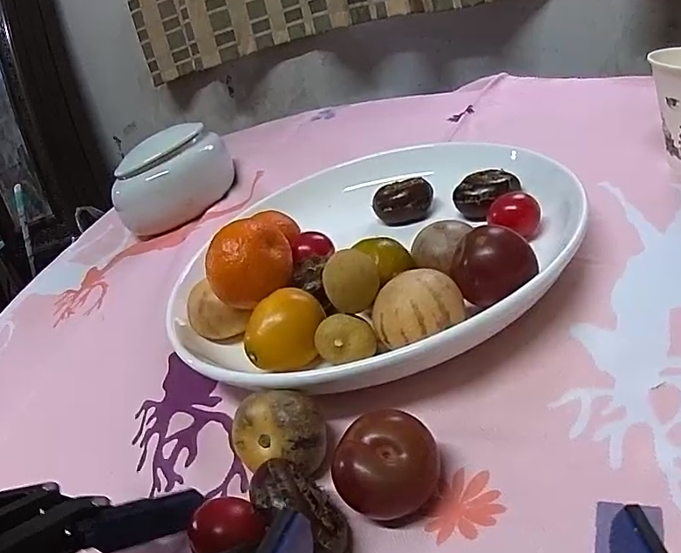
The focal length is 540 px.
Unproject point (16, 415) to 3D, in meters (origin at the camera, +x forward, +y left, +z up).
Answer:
(0.360, 0.263, -0.092)

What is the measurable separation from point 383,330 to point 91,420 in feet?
0.685

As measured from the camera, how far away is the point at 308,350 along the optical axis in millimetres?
255

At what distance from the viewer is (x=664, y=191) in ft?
0.992

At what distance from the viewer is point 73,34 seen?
4.498 feet

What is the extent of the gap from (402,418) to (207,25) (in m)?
1.137

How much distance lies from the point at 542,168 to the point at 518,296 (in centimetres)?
14.8

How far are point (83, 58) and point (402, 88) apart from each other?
1.012 meters

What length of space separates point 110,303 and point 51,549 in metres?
0.308

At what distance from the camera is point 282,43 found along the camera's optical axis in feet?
3.773

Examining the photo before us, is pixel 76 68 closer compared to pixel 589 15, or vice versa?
pixel 589 15

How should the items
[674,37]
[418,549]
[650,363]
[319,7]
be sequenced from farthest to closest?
[319,7] > [674,37] > [650,363] > [418,549]

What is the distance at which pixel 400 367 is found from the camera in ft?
0.702

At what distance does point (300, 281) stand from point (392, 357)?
0.315 ft

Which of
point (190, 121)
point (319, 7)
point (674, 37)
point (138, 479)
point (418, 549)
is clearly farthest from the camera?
point (190, 121)

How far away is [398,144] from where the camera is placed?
49.8 centimetres

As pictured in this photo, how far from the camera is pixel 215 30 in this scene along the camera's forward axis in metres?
1.094

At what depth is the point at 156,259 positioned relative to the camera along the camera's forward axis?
0.483 metres

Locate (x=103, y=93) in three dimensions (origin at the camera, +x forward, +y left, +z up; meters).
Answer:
(1.455, 0.735, 0.571)

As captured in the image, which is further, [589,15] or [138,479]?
[589,15]

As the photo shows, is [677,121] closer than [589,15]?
Yes

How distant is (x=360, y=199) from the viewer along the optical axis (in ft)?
1.345

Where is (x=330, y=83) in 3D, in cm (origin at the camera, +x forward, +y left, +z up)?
(116.2, 4.0, 43.7)
